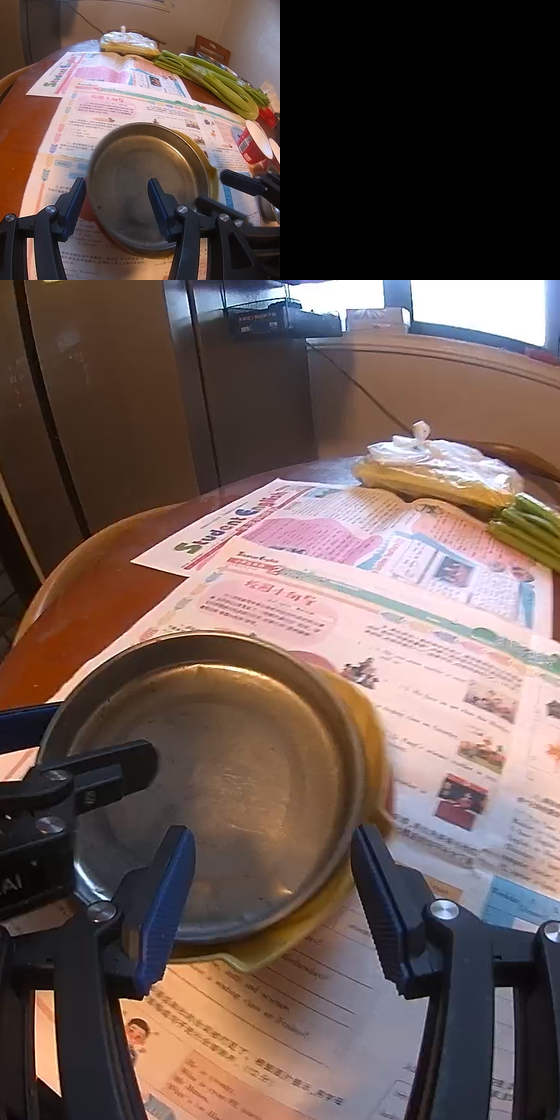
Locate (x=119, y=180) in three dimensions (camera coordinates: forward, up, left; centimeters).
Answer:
(13.3, -3.8, 1.9)

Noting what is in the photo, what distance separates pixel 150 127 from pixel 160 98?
0.171 meters

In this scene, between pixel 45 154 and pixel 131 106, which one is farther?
pixel 131 106

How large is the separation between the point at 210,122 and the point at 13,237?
1.172 ft

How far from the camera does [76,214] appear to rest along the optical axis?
82 mm

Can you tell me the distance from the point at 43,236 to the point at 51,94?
0.268 m

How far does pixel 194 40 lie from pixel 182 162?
4.881ft

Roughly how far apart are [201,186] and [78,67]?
1.236ft

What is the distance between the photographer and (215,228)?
0.218ft

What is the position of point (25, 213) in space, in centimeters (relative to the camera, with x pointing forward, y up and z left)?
(11.2, -8.4, 12.6)

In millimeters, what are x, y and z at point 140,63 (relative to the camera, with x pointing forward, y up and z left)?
(400, 229, -6)

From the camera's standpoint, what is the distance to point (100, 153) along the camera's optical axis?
13.3 centimetres

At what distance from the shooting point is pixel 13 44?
383mm

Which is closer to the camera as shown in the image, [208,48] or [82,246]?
[82,246]

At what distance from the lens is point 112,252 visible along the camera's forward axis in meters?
0.120

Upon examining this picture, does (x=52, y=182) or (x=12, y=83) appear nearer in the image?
(x=52, y=182)

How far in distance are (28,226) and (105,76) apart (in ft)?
1.075

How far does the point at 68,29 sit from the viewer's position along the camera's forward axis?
87.6 cm

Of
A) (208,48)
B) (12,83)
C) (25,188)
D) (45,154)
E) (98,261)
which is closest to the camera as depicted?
(98,261)

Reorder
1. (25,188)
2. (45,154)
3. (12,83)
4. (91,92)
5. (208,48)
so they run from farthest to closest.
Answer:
(208,48), (12,83), (91,92), (45,154), (25,188)

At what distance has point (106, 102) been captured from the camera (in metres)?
0.255

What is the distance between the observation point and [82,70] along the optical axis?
31.4 cm

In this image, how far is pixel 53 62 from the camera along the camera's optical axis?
1.071 ft
